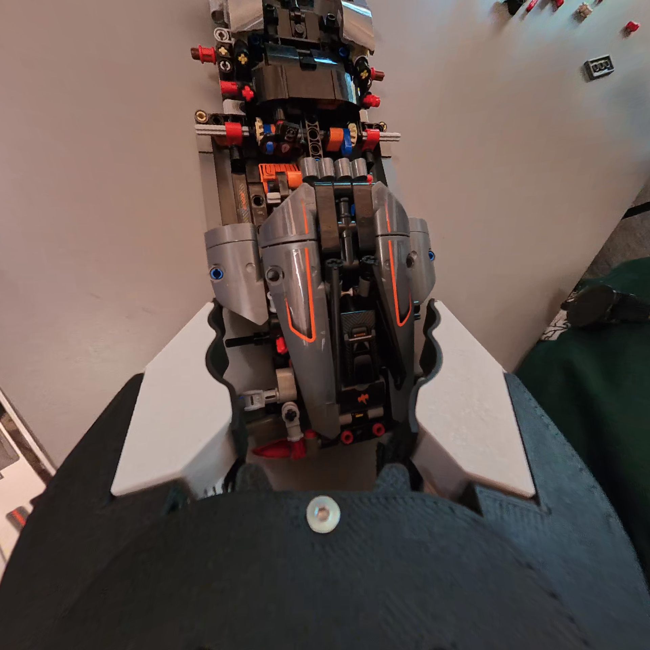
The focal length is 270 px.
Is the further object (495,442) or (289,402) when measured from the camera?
(289,402)

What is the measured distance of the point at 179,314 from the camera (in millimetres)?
156

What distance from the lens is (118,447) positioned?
0.210 feet

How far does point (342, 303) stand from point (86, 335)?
0.136 meters

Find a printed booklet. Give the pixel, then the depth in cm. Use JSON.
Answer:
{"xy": [14, 457], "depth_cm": 13.3}

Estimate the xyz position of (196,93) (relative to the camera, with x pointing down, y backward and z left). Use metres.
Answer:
(-0.140, -0.164, 0.077)

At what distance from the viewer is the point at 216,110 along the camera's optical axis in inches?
6.57

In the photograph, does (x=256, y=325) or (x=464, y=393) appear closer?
(x=464, y=393)

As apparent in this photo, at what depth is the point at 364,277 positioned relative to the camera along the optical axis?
0.393ft

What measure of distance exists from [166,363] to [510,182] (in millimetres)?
275

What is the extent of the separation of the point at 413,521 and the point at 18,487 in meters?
0.191

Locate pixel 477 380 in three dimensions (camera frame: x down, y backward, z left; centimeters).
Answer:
(1.7, -8.2, -4.6)

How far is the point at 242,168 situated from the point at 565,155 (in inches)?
10.93

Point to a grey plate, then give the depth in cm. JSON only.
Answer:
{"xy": [599, 66], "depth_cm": 25.1}

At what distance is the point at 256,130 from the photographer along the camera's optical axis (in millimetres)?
142

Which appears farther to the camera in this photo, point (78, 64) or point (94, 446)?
point (78, 64)

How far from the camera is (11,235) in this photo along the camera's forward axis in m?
0.138

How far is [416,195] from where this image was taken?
0.657 feet

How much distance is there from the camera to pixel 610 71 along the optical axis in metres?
0.253

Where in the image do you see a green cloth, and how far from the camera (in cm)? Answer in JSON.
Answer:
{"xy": [598, 404], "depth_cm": 16.0}
